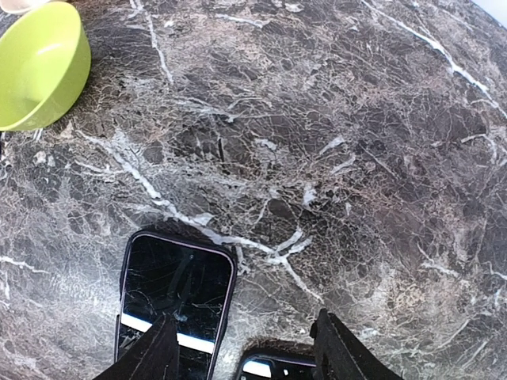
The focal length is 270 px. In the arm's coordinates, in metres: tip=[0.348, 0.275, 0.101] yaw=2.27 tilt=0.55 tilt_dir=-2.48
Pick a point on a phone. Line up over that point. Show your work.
Phone: at (177, 277)
Spot straight below the gripper: (244, 278)
Gap right in the picture ≈ -0.044 m
Gap up in the picture ≈ 0.003 m
Picture right, in the arm's axes = (cos(yaw), sin(yaw)) = (cos(2.27), sin(2.27)) = (-0.644, 0.765)
Picture up, in the arm's axes = (-sin(yaw), cos(yaw)) = (-0.765, -0.644)
Move = gap right * picture right + gap up * picture up = -0.044 * (-0.644, 0.765) + 0.003 * (-0.765, -0.644) = (0.026, -0.036) m
Target = tip + move = (0.348, 0.275) + (0.026, -0.036) = (0.374, 0.239) m
Distance to move = sqrt(0.026^2 + (-0.036)^2) = 0.044 m
Lined up already (within 0.02 m)? 0.044 >= 0.02, so no
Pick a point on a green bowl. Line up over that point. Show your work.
Green bowl: at (44, 47)
Spot straight below the gripper: (244, 278)
Gap right in the picture ≈ -0.182 m
Gap up in the picture ≈ 0.192 m
Picture right, in the arm's axes = (cos(yaw), sin(yaw)) = (cos(2.27), sin(2.27)) = (-0.644, 0.765)
Picture up, in the arm's axes = (-sin(yaw), cos(yaw)) = (-0.765, -0.644)
Move = gap right * picture right + gap up * picture up = -0.182 * (-0.644, 0.765) + 0.192 * (-0.765, -0.644) = (-0.030, -0.263) m
Target = tip + move = (0.348, 0.275) + (-0.030, -0.263) = (0.318, 0.012) m
Distance to move = sqrt((-0.030)^2 + (-0.263)^2) = 0.265 m
Lined up already (within 0.02 m)? 0.265 >= 0.02, so no
